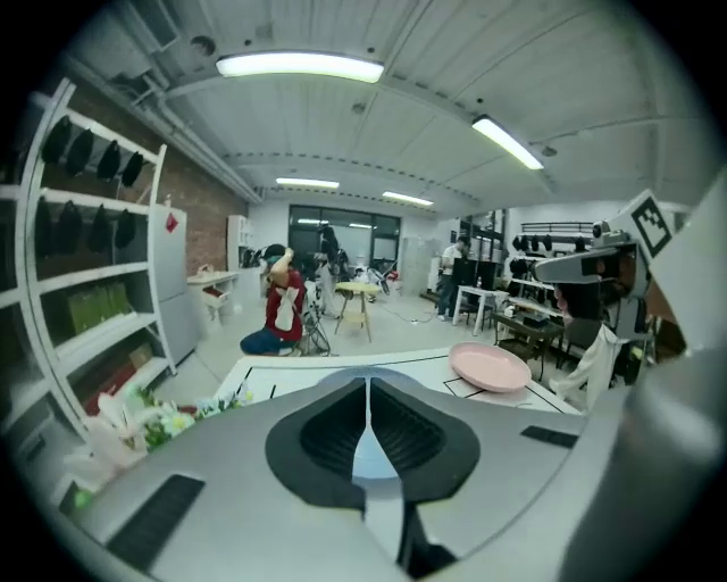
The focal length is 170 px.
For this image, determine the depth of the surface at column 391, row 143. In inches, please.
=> 83.6 in
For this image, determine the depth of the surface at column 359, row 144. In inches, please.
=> 87.6 in
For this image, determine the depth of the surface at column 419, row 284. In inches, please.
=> 210.8 in
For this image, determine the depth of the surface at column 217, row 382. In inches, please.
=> 45.3 in
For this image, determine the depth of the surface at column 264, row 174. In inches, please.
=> 121.5 in
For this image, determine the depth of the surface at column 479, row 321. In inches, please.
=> 98.1 in
